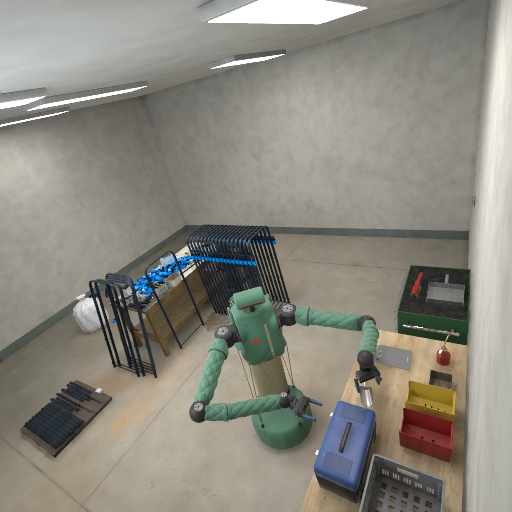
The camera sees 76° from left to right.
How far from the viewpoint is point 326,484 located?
156.8 cm

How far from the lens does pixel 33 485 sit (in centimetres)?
296.0

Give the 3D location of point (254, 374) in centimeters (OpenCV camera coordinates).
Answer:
(-1.3, 100.1, 274.6)

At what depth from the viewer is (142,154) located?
21.745 ft

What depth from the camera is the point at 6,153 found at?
467.5cm

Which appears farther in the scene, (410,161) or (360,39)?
(410,161)

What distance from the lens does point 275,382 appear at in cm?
282.4

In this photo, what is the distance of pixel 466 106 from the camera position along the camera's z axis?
4067 mm

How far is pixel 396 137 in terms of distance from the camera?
462.9cm

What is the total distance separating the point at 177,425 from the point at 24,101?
9.759 ft

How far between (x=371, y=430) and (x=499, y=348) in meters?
1.137

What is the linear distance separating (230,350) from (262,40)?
318.7 cm

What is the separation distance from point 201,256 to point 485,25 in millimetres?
4177

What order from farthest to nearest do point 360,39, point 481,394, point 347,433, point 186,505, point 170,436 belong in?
1. point 360,39
2. point 170,436
3. point 186,505
4. point 347,433
5. point 481,394

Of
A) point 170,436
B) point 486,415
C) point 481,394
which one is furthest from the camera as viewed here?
point 170,436

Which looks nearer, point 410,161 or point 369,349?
point 369,349

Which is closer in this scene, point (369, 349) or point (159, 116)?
point (369, 349)

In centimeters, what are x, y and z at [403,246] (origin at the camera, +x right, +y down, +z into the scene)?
(231.0, -14.9, 509.1)

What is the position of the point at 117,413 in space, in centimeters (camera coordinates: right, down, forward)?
(-147.7, 168.0, 346.8)

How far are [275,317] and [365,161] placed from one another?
3.655 meters

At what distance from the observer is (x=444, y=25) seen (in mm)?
3789

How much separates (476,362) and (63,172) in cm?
599.6

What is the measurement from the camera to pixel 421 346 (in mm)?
2235
